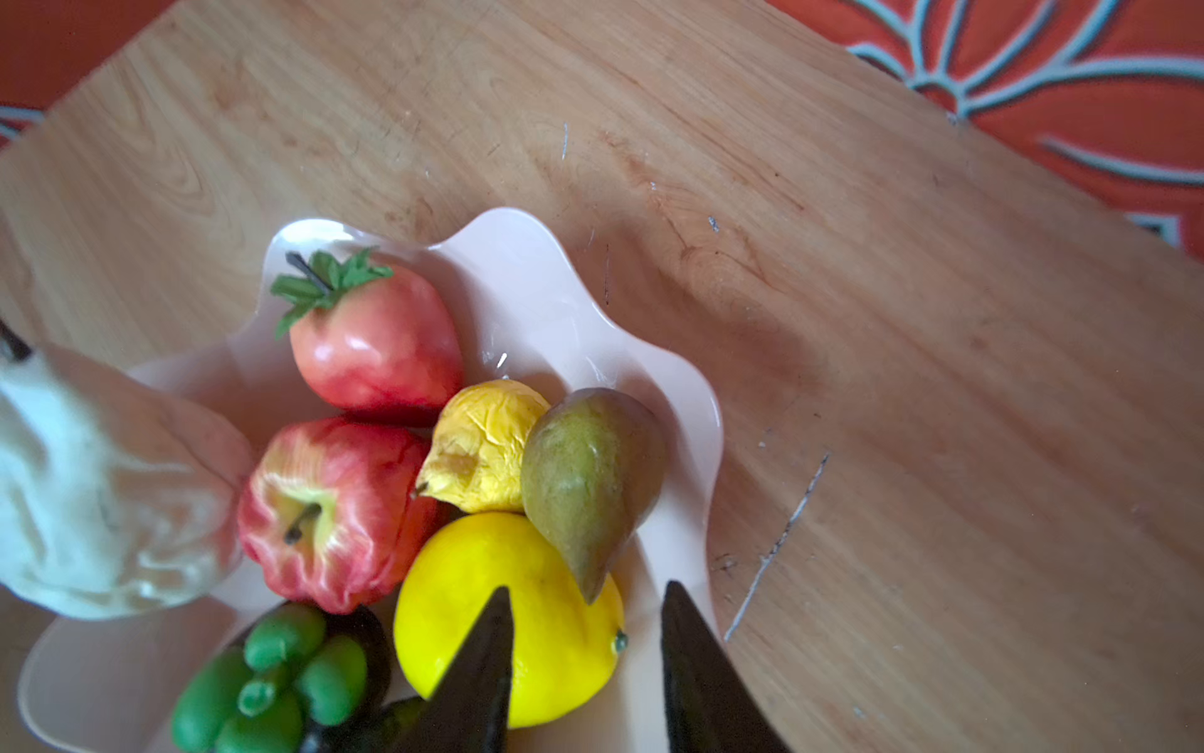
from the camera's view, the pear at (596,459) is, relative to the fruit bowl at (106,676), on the right.
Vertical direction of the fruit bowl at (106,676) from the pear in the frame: down
